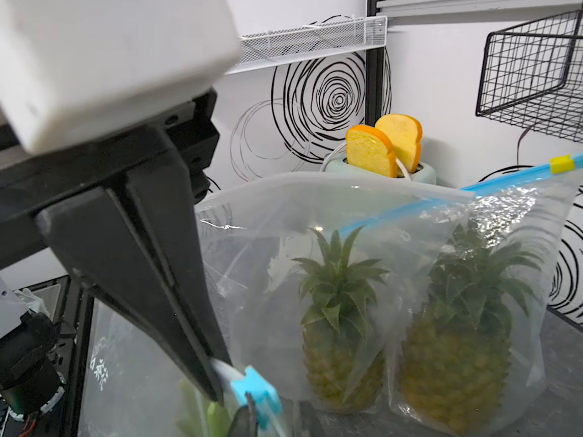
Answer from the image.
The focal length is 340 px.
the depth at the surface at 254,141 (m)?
0.789
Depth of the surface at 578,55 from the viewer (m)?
0.450
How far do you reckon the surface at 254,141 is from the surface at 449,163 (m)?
0.420
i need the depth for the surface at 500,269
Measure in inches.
12.0
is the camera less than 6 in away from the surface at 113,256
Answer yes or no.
yes
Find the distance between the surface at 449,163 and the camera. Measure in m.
0.715
